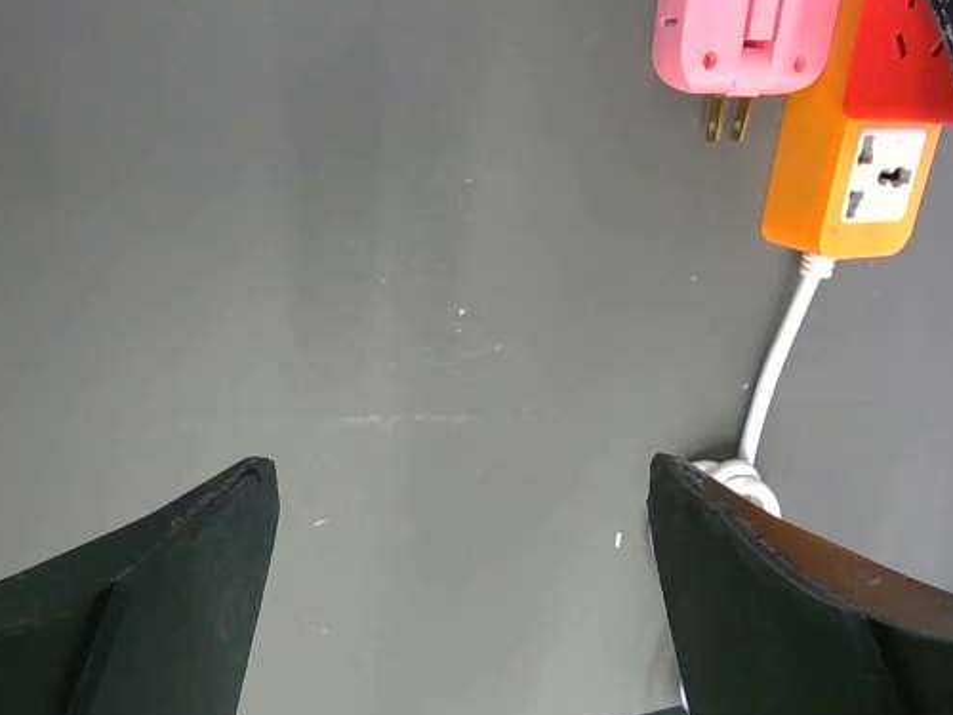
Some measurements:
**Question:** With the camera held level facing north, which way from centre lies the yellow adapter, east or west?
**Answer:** east

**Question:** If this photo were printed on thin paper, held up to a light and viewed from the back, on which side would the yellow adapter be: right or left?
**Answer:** left

